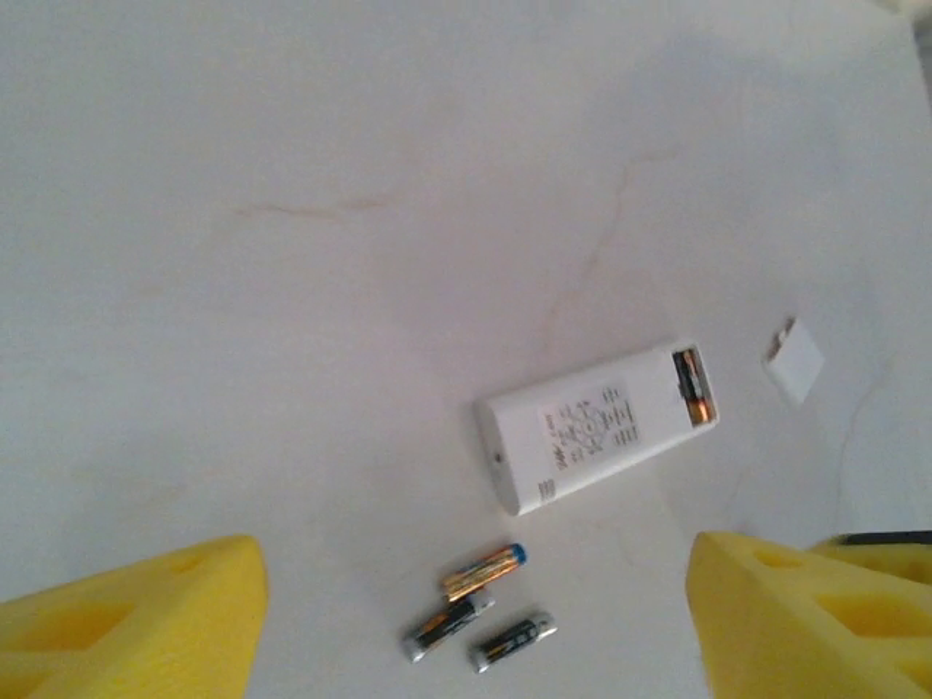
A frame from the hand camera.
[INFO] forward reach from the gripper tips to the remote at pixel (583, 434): 165 mm.
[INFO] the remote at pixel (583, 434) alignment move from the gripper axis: Right: 54 mm; down: 87 mm.
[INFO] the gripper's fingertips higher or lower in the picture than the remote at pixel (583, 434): Lower.
